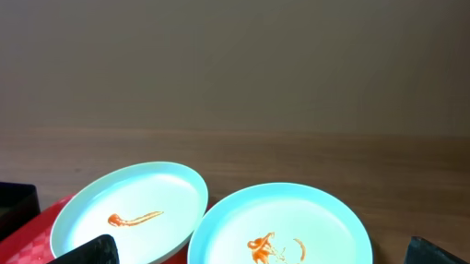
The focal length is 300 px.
Give the lateral move that would center the gripper on the plate near 313,242.
Options: right by 5.6 cm | left by 5.6 cm
-> right by 5.6 cm
From where the fingers are now, what move reaches the red tray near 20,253? Give all three directions.
Options: left by 28.0 cm, up by 19.1 cm, forward by 18.4 cm | right by 28.0 cm, down by 19.1 cm, forward by 18.4 cm | left by 28.0 cm, down by 19.1 cm, forward by 18.4 cm | right by 28.0 cm, up by 19.1 cm, forward by 18.4 cm
-> left by 28.0 cm, down by 19.1 cm, forward by 18.4 cm
Still short of the plate near 313,242 after the jaws advance 30 cm straight ahead?
Options: No | Yes
-> No
